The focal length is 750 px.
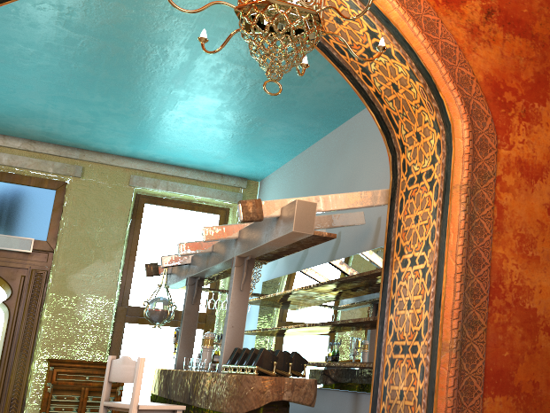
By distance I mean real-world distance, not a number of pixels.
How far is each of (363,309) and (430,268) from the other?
97.5 inches

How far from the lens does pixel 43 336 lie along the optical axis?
11.9m

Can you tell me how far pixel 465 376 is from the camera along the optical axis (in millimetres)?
5179

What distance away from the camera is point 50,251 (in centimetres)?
1225

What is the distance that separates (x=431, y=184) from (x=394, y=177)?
0.73 meters

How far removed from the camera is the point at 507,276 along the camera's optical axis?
5443 mm

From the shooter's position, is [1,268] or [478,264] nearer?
[478,264]

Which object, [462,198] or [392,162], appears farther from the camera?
[392,162]

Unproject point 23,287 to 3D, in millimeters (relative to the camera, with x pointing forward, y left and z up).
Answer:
(12187, 3604, -1208)

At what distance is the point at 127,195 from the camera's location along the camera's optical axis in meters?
12.6

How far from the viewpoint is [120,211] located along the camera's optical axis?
12.5 m

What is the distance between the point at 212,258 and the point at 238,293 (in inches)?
45.5

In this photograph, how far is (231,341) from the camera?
288 inches

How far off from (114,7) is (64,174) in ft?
17.6

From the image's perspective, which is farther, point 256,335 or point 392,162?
point 256,335

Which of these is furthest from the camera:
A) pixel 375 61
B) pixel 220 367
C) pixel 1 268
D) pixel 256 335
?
pixel 1 268

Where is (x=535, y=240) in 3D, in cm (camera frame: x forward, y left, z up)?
(557, -200, -27)

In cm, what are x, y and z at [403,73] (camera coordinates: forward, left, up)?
(588, -99, 105)

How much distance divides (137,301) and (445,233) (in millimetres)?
7885

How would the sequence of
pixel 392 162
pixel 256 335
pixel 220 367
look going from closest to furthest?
pixel 392 162, pixel 220 367, pixel 256 335

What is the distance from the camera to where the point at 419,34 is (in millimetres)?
5467

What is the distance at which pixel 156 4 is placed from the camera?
23.6 feet

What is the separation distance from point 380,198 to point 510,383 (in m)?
2.07
